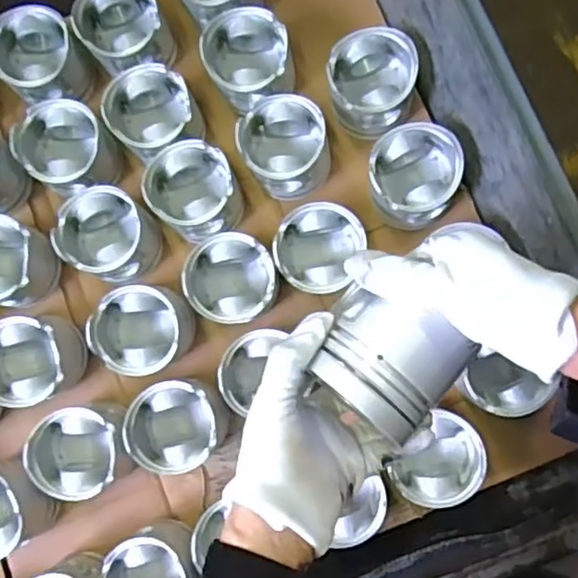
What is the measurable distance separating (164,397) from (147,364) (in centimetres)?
3.8

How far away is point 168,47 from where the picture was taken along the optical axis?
771 millimetres

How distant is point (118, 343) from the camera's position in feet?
2.304

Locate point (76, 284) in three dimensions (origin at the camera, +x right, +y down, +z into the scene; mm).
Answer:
(-250, -5, 760)

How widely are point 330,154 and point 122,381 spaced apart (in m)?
0.354

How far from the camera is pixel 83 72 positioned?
2.477 feet

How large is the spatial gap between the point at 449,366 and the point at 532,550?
0.734ft

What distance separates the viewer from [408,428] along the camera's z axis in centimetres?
39.7

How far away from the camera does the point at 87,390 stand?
731 mm

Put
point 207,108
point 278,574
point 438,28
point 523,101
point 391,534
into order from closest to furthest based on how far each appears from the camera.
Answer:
point 278,574 < point 523,101 < point 438,28 < point 391,534 < point 207,108

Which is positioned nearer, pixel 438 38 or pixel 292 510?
pixel 292 510

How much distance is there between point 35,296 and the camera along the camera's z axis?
71.3cm

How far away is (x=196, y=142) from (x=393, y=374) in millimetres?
401

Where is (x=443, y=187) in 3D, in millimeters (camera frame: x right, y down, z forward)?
(158, -104, 655)

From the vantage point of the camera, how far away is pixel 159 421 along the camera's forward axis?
694 mm

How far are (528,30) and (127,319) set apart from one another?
993mm

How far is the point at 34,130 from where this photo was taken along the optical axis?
2.363 feet

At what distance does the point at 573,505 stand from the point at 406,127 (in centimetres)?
38.4

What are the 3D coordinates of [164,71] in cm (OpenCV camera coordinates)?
(-13.5, -23.7, 70.3)

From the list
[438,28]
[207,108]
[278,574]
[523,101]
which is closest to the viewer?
[278,574]

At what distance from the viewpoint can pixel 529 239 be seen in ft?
2.059

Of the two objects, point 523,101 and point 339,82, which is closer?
point 523,101
